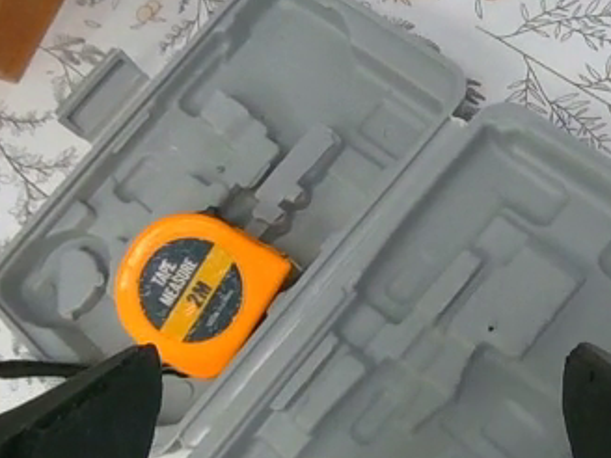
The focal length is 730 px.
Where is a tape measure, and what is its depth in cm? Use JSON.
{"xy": [196, 282], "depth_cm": 27.9}
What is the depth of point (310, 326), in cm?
27.4
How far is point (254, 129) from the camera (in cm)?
31.4
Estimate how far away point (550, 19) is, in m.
0.315
